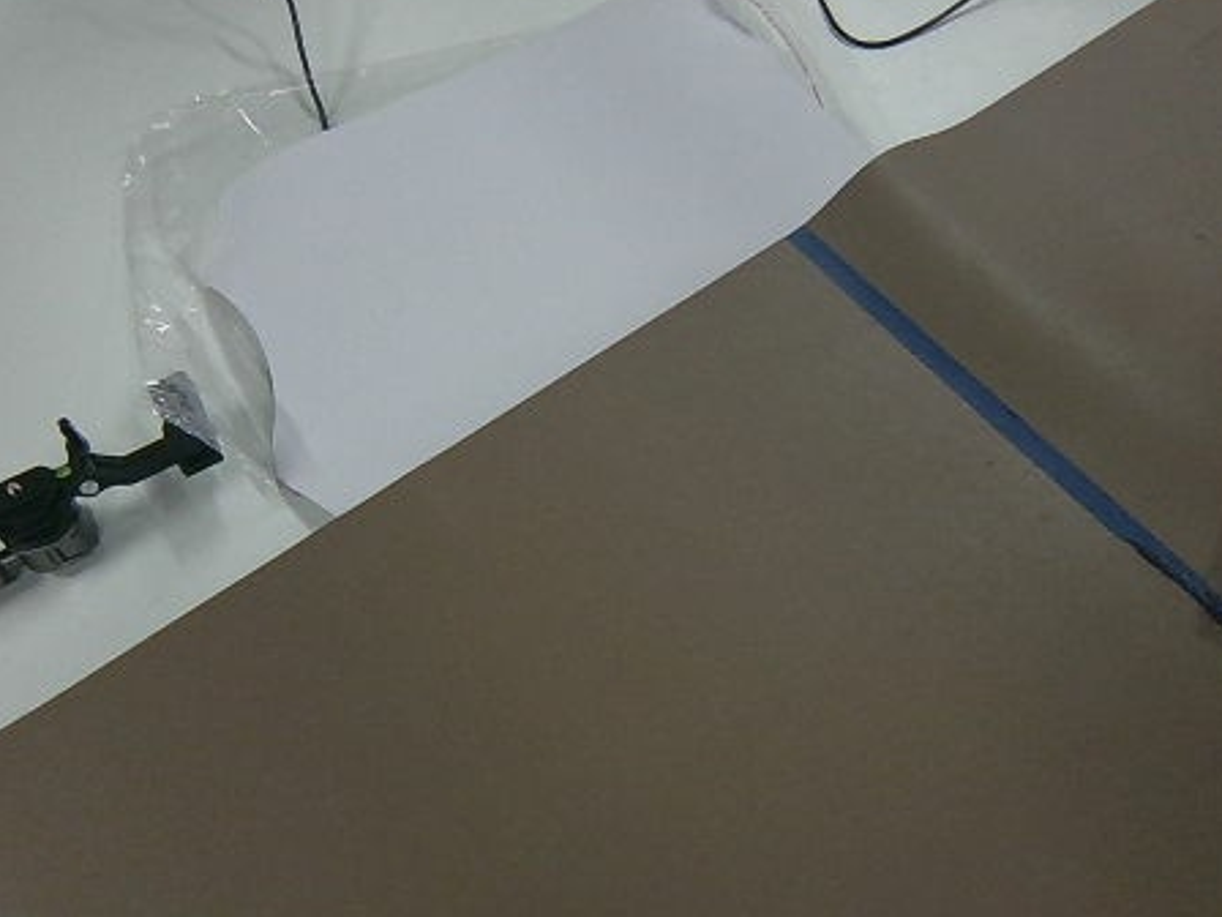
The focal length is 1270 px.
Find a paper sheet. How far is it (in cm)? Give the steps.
Position in the image: (437, 255)
Endpoints: (268, 360), (770, 46)
Size in the image = sqrt((770 - 268)^2 + (360 - 46)^2) = 592 px
True size ≈ 33.6 cm
Depth = focal length * true size / size in the image = 1270 * 33.6 / 592 = 72.1 cm
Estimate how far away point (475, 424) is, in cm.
63.2
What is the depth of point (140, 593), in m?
0.609
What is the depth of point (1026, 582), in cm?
44.8
